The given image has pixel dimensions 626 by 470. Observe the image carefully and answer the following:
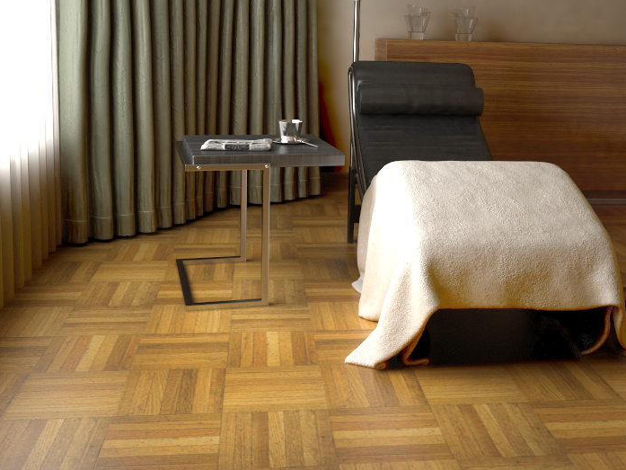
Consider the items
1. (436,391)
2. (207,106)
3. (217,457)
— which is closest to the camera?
(217,457)

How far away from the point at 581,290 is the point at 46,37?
2.14 m

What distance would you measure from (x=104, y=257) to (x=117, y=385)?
121 centimetres

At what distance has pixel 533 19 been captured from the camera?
4552 millimetres

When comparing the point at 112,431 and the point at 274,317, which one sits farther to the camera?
the point at 274,317

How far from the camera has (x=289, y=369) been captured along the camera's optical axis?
227cm

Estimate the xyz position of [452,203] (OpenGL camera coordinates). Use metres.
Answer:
(0.42, 0.09, -2.36)

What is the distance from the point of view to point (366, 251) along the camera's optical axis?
2888 mm

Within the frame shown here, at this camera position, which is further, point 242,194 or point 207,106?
point 207,106

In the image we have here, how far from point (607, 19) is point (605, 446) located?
3.42 meters

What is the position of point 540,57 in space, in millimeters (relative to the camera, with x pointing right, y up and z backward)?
(1235, 961, -4173)

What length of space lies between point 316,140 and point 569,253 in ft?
3.71

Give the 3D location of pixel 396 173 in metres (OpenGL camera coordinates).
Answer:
(0.27, 0.19, -2.52)

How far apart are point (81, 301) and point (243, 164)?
0.74 metres

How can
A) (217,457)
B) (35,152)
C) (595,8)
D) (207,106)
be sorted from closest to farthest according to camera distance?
1. (217,457)
2. (35,152)
3. (207,106)
4. (595,8)

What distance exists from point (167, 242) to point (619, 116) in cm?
255

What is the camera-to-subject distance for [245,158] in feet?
8.69

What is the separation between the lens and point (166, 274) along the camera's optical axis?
3.09m

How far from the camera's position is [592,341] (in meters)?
2.36

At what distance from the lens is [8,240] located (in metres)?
2.65

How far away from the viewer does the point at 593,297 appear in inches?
87.4

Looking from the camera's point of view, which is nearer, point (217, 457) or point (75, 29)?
point (217, 457)

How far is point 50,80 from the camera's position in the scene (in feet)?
10.0
